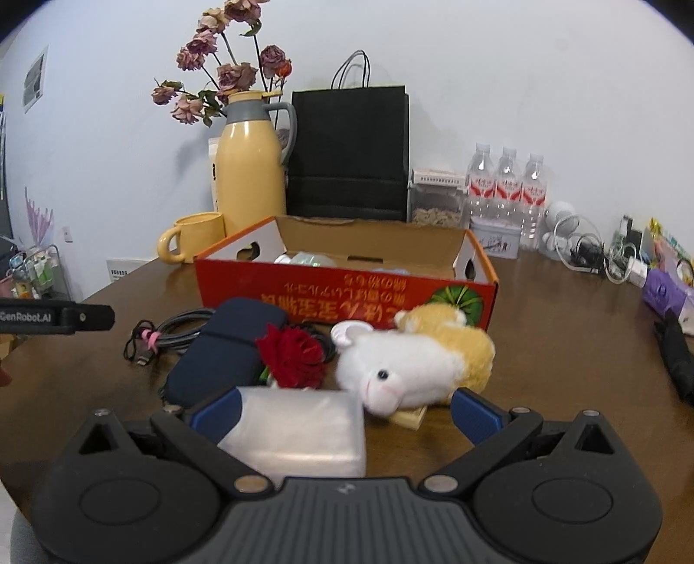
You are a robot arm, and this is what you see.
Distance from camera to the spot at (197, 296) minus distance to the spot at (416, 399): what is it (inches)?
8.3
If you stretched a string from the translucent white block at (299, 429) straight to the spot at (383, 381), how long would it be (inches)?
2.3
please estimate depth for the translucent white block at (299, 429)
I need it in inches.
6.8
How far is it from the spot at (314, 436) over to the spot at (416, 399) (inches)?
2.9
Where along the depth axis is the spot at (489, 80), counting from the camera (inches)?
21.0
